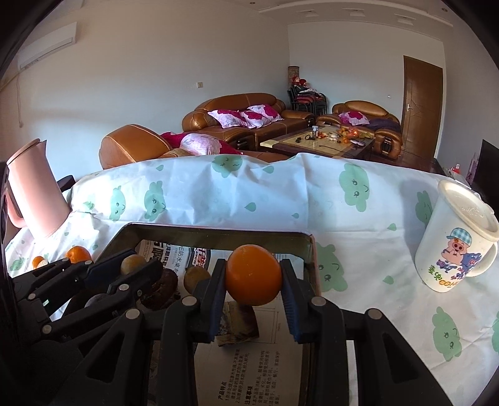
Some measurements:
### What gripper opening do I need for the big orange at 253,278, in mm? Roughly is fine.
31

